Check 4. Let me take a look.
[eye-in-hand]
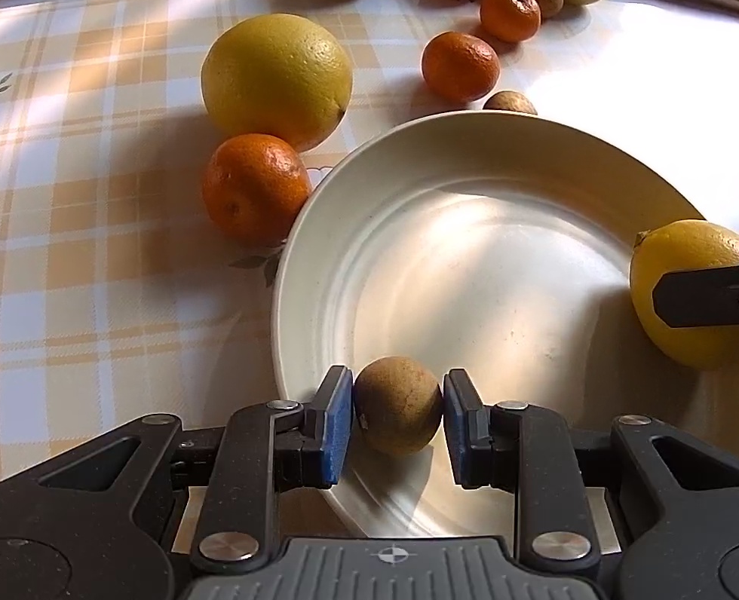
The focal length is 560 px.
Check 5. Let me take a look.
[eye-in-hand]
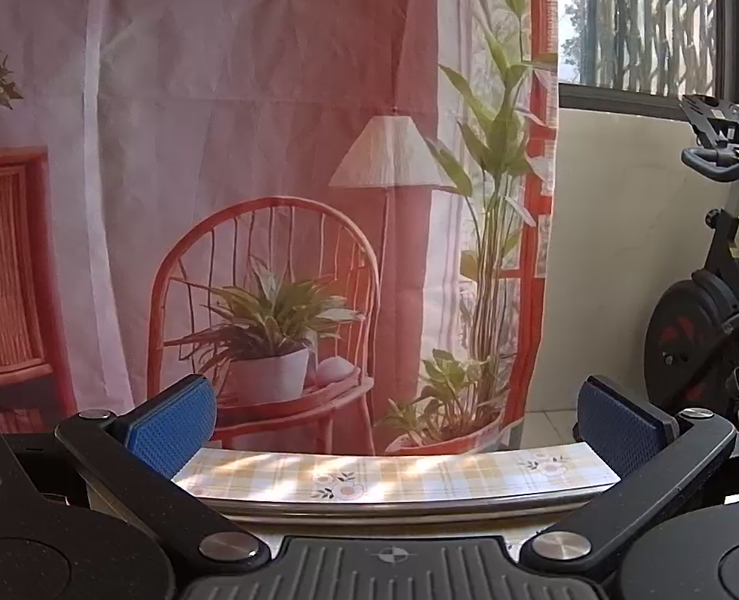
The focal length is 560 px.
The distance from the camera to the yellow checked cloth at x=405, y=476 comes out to 0.70 meters.
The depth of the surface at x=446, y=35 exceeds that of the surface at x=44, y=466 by 0.85 meters.
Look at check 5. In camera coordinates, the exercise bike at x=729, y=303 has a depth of 1.22 meters.
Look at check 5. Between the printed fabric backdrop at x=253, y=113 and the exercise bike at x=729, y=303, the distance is 1.21 meters.
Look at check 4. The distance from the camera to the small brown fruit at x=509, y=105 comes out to 0.24 meters.
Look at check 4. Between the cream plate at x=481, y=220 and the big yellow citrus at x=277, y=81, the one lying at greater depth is the cream plate.
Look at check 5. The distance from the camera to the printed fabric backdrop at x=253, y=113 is 0.77 meters.
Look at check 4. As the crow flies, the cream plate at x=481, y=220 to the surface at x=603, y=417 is 0.09 meters.
